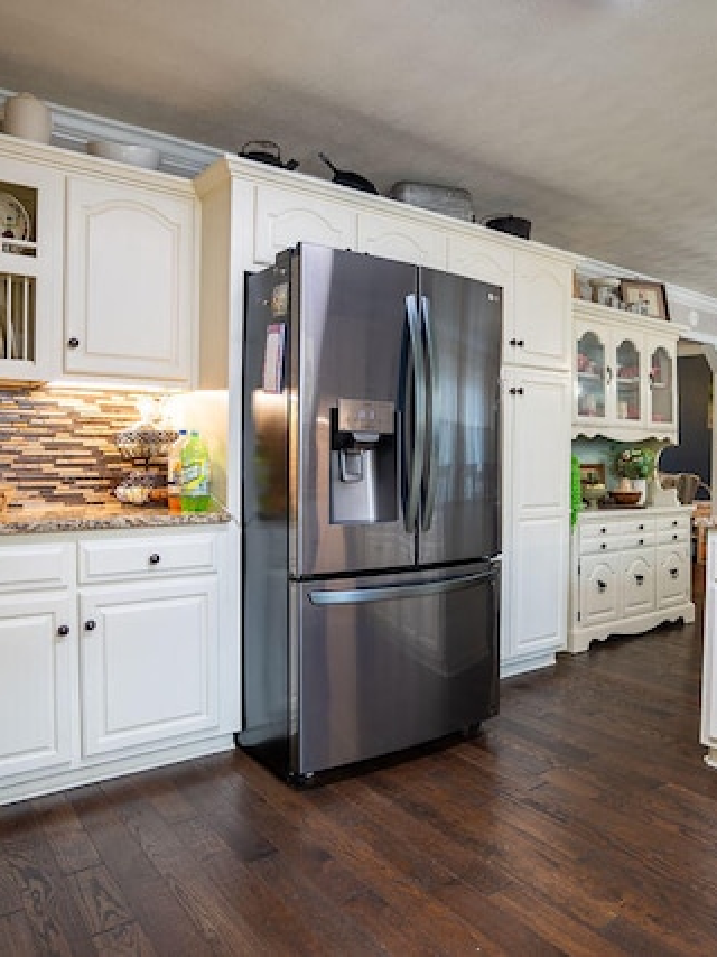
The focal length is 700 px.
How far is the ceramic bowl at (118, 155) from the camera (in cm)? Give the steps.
Opposite edges: (86, 144), (159, 161)
Real span ≈ 28.0 cm
Apparent span = √((159 - 86)² + (161 - 144)²) = 75 px
Depth = focal length × real span / apparent span = 700 × 28.0 / 75 = 261.3 cm
